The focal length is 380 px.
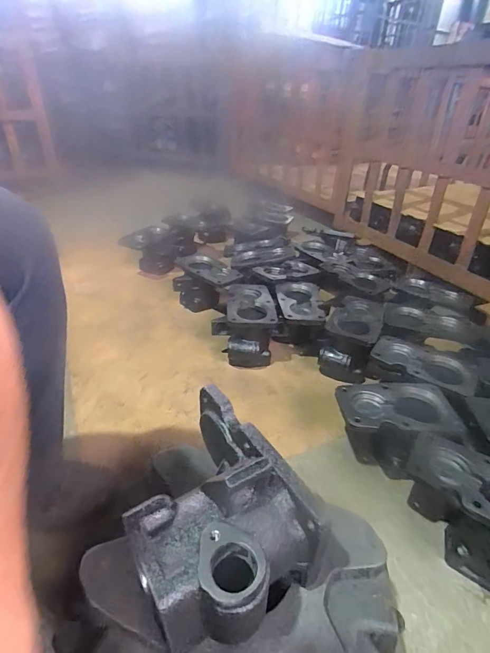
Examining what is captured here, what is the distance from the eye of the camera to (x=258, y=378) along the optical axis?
85.4 cm

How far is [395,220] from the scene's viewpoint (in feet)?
4.06

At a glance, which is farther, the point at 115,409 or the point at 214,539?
the point at 115,409

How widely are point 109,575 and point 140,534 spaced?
0.11m

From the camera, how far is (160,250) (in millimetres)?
1276

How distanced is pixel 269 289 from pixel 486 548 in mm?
661

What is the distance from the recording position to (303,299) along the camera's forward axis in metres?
0.94

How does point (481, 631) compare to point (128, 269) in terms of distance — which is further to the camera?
point (128, 269)

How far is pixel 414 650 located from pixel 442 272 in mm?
918

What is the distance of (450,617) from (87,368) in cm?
75.9

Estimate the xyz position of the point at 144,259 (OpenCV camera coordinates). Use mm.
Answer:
(-342, -227, 1287)

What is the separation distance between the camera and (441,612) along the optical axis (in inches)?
19.24

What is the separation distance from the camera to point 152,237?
1296 mm

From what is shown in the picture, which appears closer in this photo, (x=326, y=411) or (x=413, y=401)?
(x=413, y=401)

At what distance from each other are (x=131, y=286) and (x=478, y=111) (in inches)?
69.88

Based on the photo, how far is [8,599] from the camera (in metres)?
0.17

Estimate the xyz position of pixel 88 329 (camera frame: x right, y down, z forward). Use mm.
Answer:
(-394, 7, 955)

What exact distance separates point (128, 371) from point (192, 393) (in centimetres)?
16.3

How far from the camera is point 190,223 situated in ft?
4.48

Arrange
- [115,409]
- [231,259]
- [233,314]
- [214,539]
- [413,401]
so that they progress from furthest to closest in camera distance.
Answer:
[231,259] > [233,314] > [115,409] > [413,401] > [214,539]

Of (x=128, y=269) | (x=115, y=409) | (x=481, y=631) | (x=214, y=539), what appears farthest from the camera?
(x=128, y=269)

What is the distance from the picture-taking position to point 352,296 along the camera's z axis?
3.051 feet

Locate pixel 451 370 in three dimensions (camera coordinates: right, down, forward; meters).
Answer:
(0.392, 0.084, 0.718)
